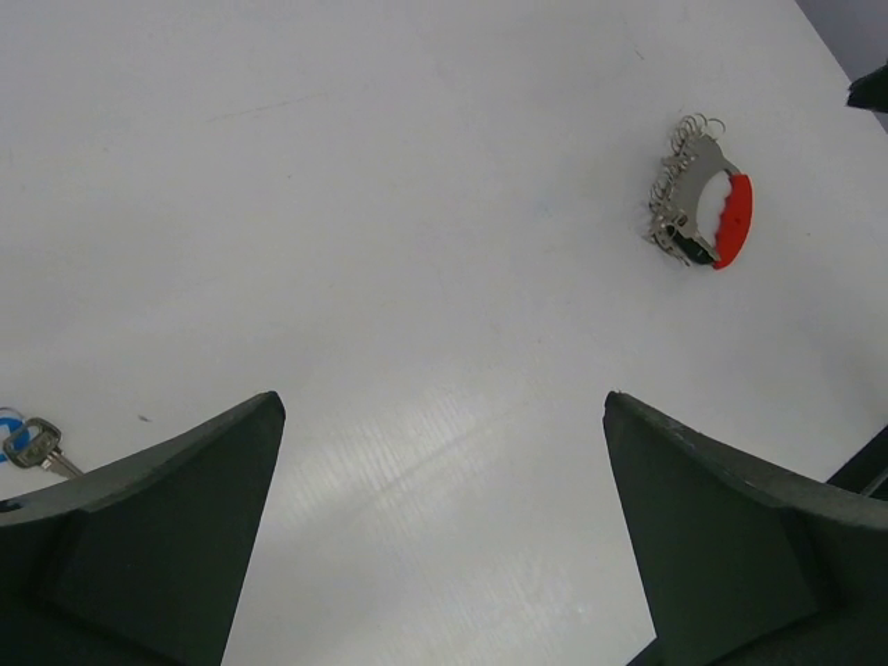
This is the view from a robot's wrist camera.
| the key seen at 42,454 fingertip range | 0.249 meters |
